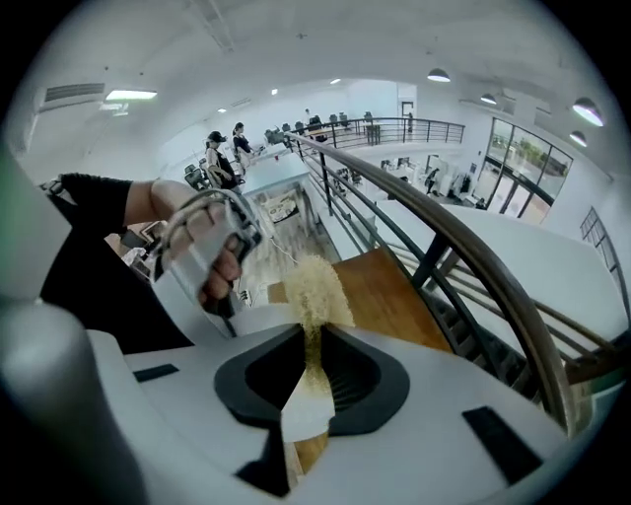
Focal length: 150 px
Is it the spot at x=195, y=306 or the spot at x=301, y=166 that's farther from the camera? Answer in JSON. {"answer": "spot at x=301, y=166"}
Looking at this photo, what's the depth of the spot at x=330, y=134? Give it in metres. Round it. Answer in JSON. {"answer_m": 3.9}
Which one is more in the foreground, the spot at x=269, y=164 or the spot at x=336, y=157? Answer in JSON. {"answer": "spot at x=336, y=157"}
Is the spot at x=385, y=155 out past 8 meters from the camera? Answer in JSON. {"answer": false}
Is the spot at x=263, y=184 more than 3 meters from where the picture was taken? Answer in JSON. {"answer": false}
How far is the spot at x=336, y=157 from the spot at x=385, y=155? Give it in metres. Round it. Answer in JSON. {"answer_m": 4.4}
Can you measure the spot at x=263, y=184 to the spot at x=330, y=134? Give it in metres. Round it. Answer in JSON. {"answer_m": 3.8}
how far the spot at x=301, y=166 from the spot at x=195, y=306
Give it in metres. Round it. Answer in JSON. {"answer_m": 2.0}
